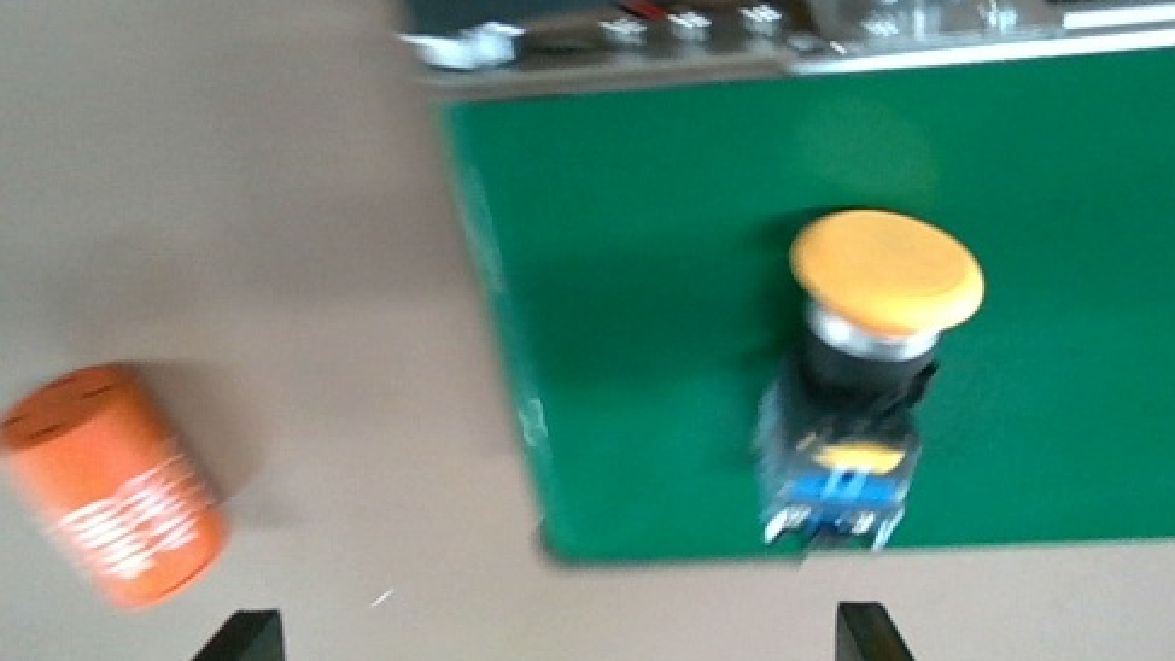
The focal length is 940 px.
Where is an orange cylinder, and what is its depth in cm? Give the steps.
Location: (90, 449)
Endpoints: (44, 386), (184, 582)
Size in the image = √((184 - 44)² + (582 - 386)²) = 241 px
Physical size ≈ 8.7 cm
Distance = focal length · physical size / size in the image = 940 · 8.7 / 241 = 33.9 cm
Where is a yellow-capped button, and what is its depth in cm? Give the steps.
Location: (884, 268)
Endpoints: (794, 273), (980, 273)
Size in the image = 980 - 794 = 186 px
Physical size ≈ 4.0 cm
Distance = focal length · physical size / size in the image = 940 · 4.0 / 186 = 20.2 cm
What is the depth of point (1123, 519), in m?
0.257
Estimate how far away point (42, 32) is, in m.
0.269
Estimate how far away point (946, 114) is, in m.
0.196
